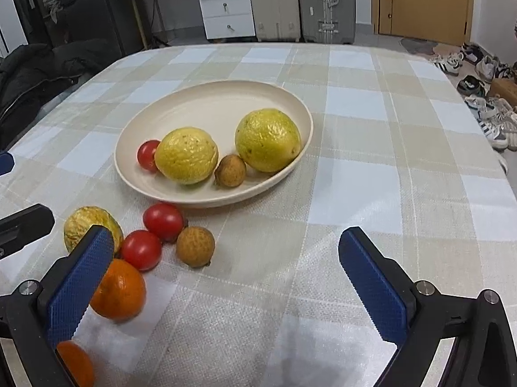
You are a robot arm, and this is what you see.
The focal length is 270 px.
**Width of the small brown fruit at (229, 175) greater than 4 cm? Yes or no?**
no

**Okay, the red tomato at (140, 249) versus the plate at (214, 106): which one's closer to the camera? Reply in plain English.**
Looks like the red tomato.

